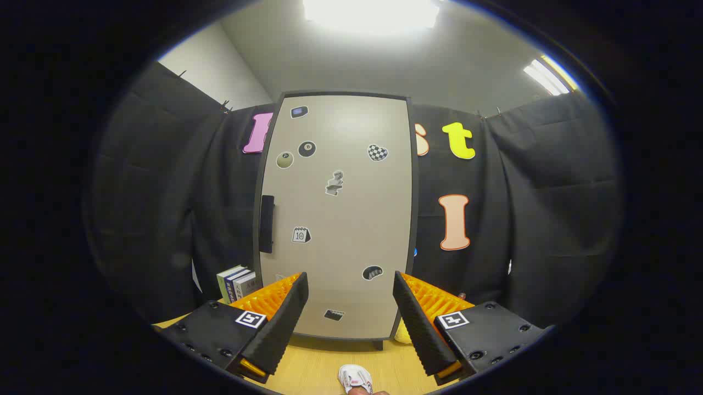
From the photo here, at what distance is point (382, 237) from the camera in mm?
409

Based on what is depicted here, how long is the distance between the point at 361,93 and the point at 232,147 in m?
0.98

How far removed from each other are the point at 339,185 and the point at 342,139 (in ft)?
0.45

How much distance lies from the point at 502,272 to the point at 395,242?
883mm

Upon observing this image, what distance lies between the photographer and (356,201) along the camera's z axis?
1.348 ft

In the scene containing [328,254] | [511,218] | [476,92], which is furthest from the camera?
[476,92]

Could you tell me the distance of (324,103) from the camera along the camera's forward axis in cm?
43.0

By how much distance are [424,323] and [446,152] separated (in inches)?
37.17

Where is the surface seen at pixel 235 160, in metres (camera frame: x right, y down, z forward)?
(-0.755, -0.318, 0.915)

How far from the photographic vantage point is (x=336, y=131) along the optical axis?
42.2 centimetres

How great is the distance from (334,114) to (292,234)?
1.226ft

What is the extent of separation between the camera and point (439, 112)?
0.84m

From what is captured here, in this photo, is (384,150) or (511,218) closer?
(384,150)

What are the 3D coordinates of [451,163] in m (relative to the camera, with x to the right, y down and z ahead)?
(0.484, -0.241, 0.811)

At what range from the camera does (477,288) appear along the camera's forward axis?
2.399 feet

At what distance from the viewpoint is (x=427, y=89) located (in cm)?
201.3

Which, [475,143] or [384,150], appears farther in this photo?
[475,143]

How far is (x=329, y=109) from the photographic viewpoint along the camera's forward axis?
0.43 metres

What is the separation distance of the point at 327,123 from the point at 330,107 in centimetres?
6.5

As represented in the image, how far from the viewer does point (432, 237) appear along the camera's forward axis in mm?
800

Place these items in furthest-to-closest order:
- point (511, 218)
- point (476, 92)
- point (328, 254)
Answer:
point (476, 92)
point (511, 218)
point (328, 254)

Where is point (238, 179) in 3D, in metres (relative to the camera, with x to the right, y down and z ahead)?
(-0.699, -0.174, 0.891)

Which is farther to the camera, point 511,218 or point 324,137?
point 511,218
